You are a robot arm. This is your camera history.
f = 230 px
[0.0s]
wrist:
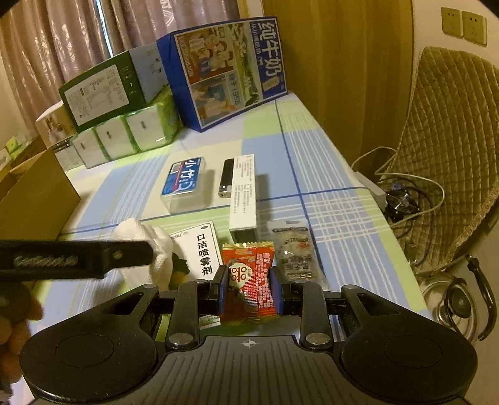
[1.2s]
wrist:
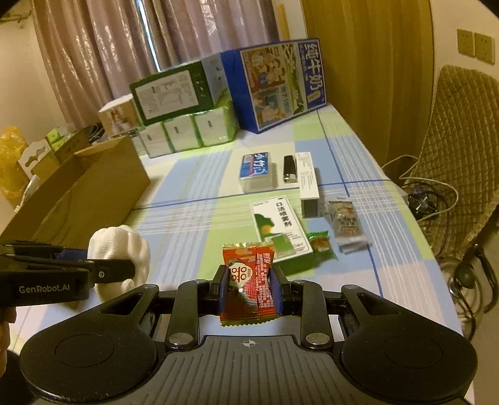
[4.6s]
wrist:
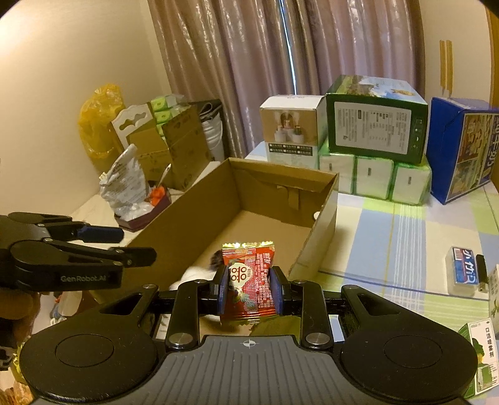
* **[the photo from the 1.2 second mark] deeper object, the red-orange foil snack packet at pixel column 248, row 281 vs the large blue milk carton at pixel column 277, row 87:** The large blue milk carton.
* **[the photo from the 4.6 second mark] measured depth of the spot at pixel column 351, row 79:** 474 mm.
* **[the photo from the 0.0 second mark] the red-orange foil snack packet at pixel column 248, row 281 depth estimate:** 142 mm.
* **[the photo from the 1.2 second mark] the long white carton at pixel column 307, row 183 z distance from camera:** 334 mm.
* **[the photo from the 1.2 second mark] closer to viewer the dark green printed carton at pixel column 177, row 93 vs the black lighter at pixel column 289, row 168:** The black lighter.
